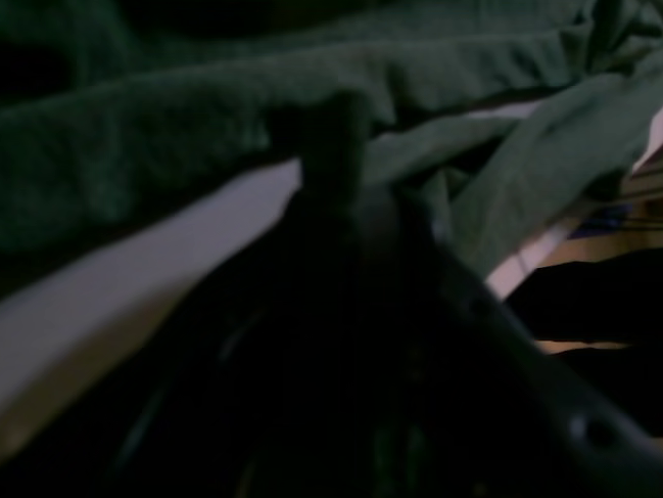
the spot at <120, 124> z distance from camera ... 0.117 metres.
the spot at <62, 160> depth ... 0.108 metres.
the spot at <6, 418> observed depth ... 0.102 metres.
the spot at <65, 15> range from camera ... 0.112 metres.
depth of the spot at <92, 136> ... 0.112 metres.
